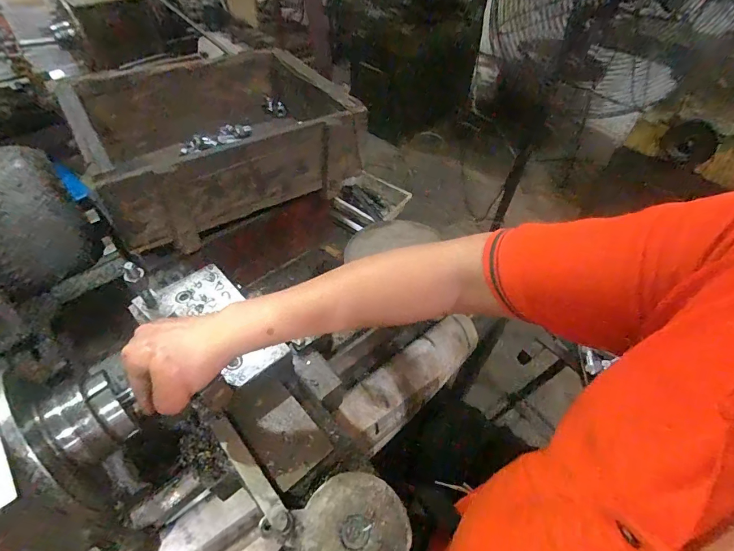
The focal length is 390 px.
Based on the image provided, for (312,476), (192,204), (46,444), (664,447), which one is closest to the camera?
(664,447)

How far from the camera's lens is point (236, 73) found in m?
0.76

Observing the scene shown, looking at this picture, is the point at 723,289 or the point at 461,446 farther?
the point at 461,446

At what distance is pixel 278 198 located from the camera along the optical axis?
2.096ft

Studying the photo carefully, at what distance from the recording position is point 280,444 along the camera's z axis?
1.359ft

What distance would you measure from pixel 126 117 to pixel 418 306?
2.180 ft

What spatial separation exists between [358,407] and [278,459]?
0.630 ft

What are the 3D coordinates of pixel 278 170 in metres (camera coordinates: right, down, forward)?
(-0.137, -0.162, 0.602)

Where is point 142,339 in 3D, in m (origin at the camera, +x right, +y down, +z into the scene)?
(-0.192, 0.054, 0.334)

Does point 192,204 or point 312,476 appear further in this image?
point 192,204

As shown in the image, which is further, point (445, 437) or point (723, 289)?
point (445, 437)

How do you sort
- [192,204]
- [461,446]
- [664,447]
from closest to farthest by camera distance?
[664,447]
[192,204]
[461,446]

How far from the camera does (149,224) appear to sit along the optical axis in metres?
0.53

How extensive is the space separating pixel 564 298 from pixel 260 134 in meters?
0.72

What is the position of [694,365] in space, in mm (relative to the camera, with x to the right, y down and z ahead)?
(163, 45, 194)

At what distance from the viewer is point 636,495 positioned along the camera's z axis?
190 mm

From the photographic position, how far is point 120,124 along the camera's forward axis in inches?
27.29

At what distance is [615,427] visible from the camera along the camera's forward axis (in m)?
0.22

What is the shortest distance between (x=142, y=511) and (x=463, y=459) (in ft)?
1.38

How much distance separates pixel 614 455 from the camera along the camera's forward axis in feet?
0.70

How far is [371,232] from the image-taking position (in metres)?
0.66

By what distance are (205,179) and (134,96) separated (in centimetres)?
30.5

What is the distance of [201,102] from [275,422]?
62.4cm
